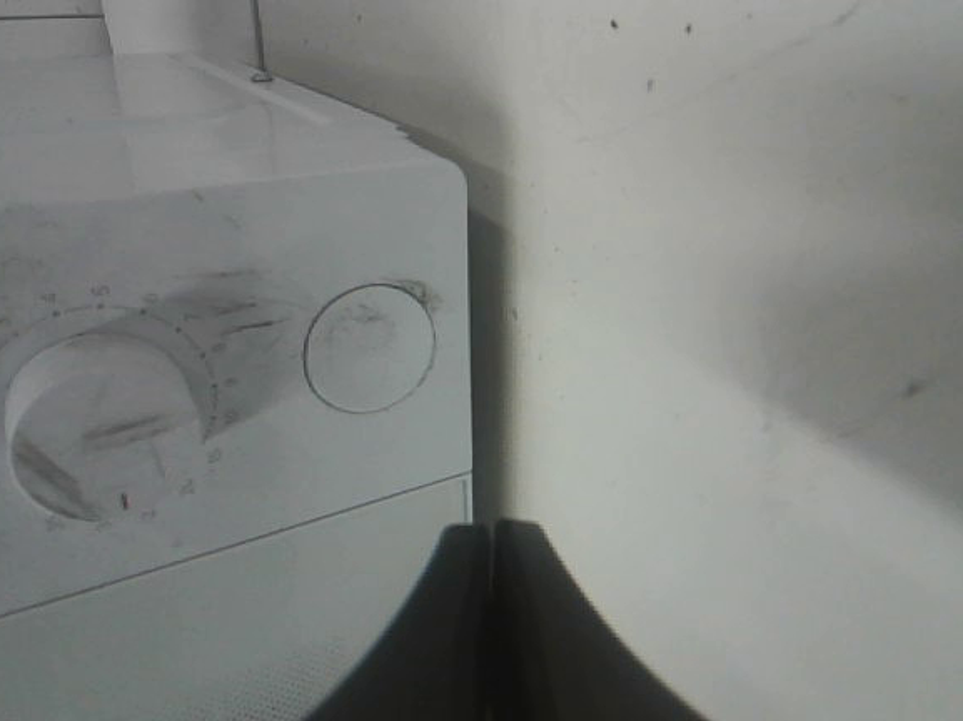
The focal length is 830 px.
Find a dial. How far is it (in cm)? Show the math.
Position in the image: (102, 421)
Endpoints: (80, 336), (124, 515)
Apparent span = sqrt((124 - 80)^2 + (515 - 336)^2) = 184 px
True span ≈ 3.9 cm
Depth = focal length * true span / apparent span = 830 * 3.9 / 184 = 17.6 cm
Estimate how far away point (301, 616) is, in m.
0.235
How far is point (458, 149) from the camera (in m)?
0.246
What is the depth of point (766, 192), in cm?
14.8
